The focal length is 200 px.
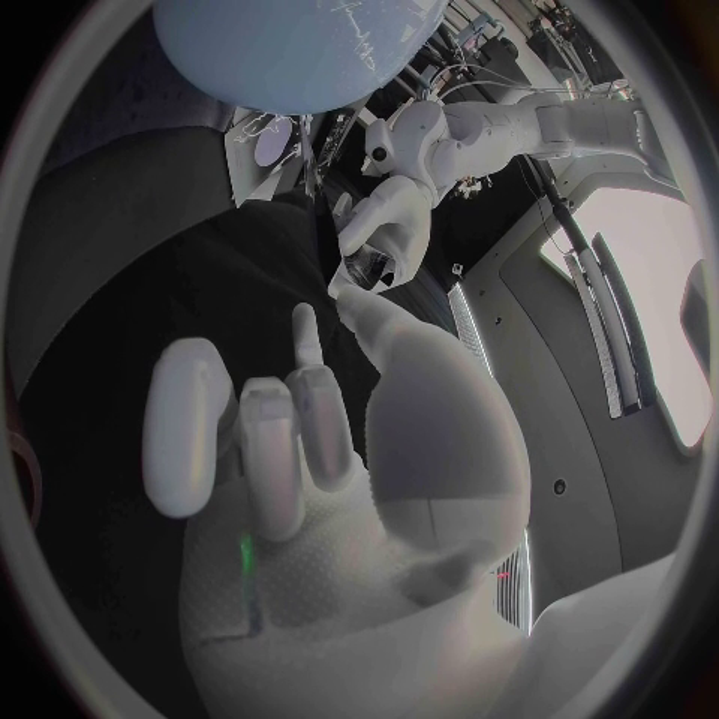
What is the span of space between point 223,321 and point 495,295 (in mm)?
2352

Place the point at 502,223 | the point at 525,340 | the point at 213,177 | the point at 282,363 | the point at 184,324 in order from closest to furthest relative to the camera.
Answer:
the point at 213,177
the point at 184,324
the point at 282,363
the point at 525,340
the point at 502,223

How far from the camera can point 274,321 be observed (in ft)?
2.19

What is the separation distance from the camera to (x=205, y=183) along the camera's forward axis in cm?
20.1

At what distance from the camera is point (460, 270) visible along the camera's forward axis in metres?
2.46

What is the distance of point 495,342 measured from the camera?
1629mm

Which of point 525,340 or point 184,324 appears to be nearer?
point 184,324

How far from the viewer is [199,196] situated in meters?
0.21

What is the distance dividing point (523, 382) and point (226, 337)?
181.8 cm

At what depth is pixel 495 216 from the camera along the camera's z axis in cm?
187.6

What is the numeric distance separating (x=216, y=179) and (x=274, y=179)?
176 mm

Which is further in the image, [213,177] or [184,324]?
[184,324]

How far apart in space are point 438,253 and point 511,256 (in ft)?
3.23

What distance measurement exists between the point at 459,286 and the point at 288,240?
8.024 feet

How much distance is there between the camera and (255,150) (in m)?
0.24

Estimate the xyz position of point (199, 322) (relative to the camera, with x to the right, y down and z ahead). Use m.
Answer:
(-0.451, -0.087, 0.483)

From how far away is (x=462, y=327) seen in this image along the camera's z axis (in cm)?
217.2

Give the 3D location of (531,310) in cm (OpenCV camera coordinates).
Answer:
(153.4, -33.9, 132.0)

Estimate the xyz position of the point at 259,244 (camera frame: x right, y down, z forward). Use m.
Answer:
(-0.418, -0.409, 0.780)

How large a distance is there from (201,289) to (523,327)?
212.7cm

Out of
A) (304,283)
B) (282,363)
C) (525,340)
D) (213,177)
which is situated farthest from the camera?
(525,340)

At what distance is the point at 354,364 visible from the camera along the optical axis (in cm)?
85.4

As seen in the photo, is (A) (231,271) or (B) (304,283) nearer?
(A) (231,271)
